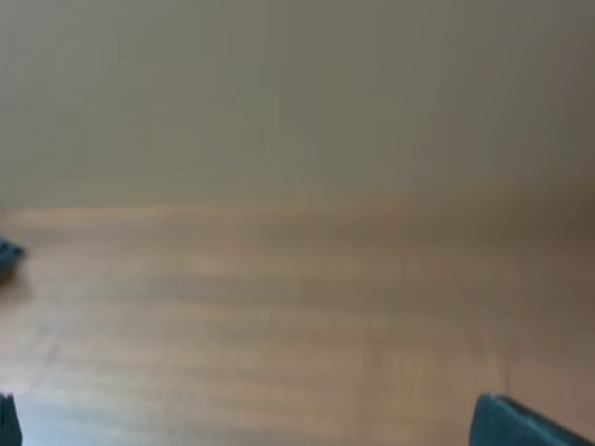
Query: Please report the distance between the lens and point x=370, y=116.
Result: 62.9 cm
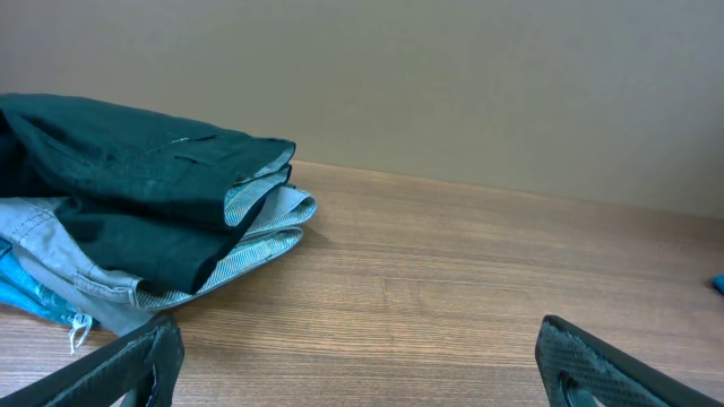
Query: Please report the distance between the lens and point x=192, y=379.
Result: 25.5 cm
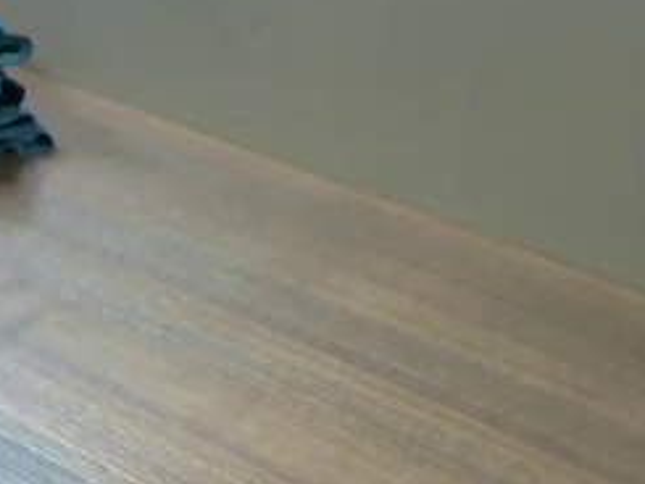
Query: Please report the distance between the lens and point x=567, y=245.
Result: 61.7 cm
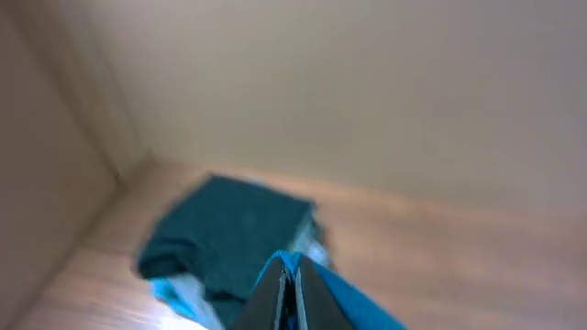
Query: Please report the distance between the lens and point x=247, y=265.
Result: 45.4 cm
